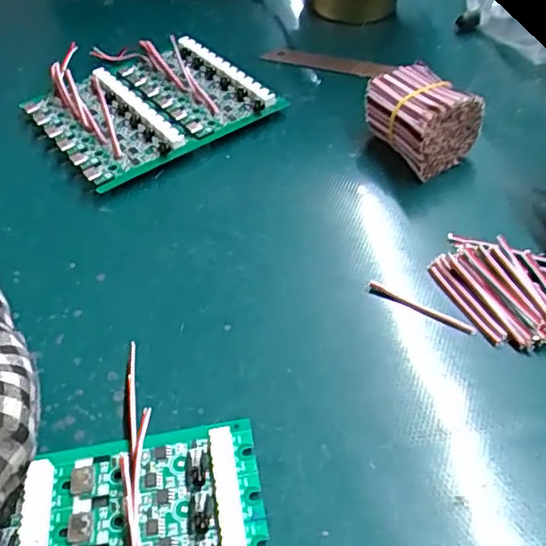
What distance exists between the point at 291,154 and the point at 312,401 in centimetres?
15.5

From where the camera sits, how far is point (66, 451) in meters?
0.210

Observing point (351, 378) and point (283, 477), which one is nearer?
point (283, 477)

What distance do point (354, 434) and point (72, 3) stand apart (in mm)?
422

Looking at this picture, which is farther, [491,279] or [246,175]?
[246,175]

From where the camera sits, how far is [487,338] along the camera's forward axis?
0.238m

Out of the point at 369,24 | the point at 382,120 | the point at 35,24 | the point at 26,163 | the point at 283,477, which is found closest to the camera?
the point at 283,477

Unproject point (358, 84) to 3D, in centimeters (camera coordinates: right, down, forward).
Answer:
(5.3, -11.7, 36.2)

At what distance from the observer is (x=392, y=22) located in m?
0.415

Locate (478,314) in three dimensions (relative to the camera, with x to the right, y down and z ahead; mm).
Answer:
(85, 17, 242)

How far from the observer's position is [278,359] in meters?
0.237

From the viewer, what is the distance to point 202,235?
0.289m

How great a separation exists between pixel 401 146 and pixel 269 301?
0.113 m

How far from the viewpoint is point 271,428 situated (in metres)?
0.216

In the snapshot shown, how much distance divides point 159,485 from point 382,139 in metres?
0.209

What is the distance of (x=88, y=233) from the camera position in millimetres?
291

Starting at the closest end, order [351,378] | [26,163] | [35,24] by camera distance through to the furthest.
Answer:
[351,378], [26,163], [35,24]

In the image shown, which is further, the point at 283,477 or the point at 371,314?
the point at 371,314

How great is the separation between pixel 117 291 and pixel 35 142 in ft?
0.456

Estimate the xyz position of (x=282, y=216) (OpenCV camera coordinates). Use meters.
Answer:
(0.005, -0.028, 0.294)

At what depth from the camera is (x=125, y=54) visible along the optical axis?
14.87 inches

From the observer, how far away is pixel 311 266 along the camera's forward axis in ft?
0.880

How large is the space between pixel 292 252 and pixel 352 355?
2.49 inches
